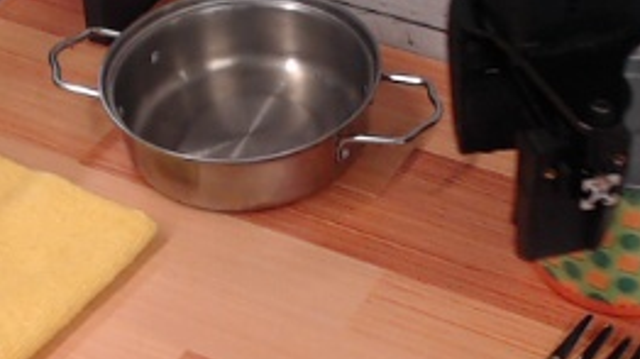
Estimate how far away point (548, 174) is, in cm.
40.4
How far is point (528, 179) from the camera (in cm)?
41.4
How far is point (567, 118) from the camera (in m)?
0.401
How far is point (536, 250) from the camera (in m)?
0.431
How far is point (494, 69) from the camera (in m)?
0.466
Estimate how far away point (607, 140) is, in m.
0.392
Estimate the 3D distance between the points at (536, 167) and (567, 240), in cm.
3.9
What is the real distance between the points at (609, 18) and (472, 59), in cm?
5.9
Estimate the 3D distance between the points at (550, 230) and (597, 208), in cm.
1.5
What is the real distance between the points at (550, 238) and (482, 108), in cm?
5.8
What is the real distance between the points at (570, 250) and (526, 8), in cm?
7.8
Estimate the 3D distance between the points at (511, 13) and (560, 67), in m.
0.021
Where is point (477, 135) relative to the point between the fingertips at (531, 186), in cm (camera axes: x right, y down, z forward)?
-1.6, -1.8, 1.4
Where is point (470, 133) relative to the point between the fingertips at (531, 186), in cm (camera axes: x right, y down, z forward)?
-1.8, -1.8, 1.3
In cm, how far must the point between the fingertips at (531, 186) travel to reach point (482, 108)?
3.0
